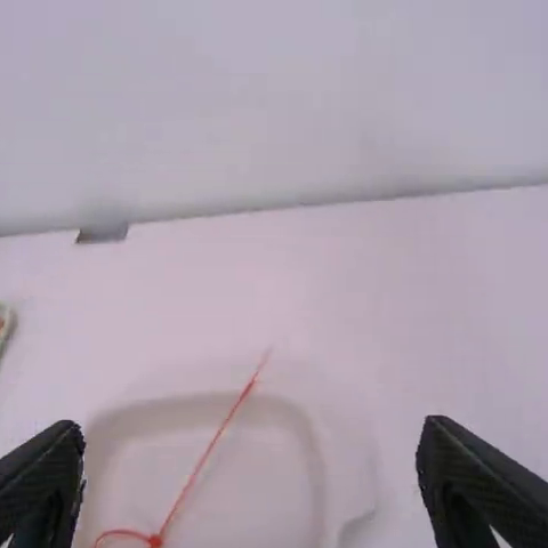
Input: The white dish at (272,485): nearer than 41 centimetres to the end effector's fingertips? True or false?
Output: True
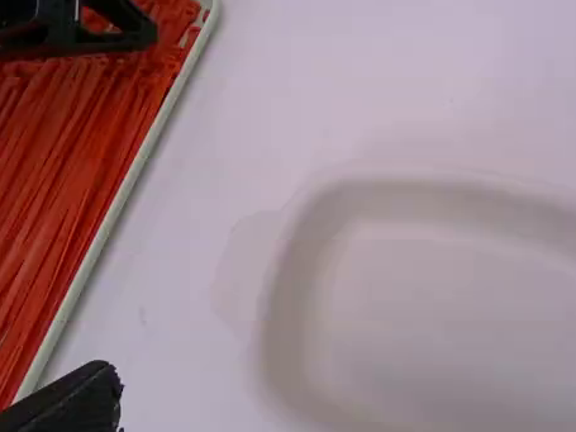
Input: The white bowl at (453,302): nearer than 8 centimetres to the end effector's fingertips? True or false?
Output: False
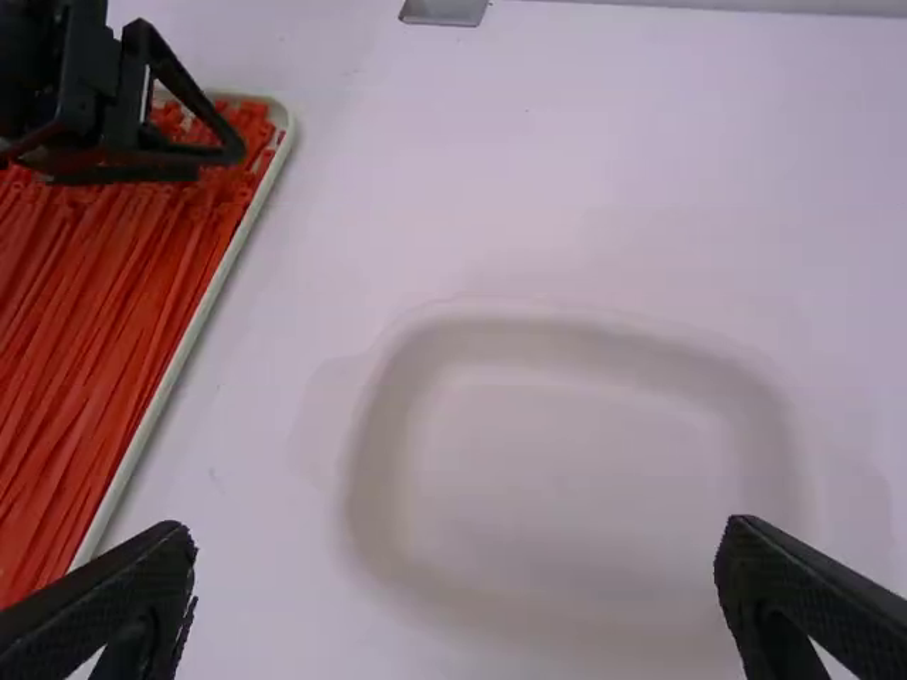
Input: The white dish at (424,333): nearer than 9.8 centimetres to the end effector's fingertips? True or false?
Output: False
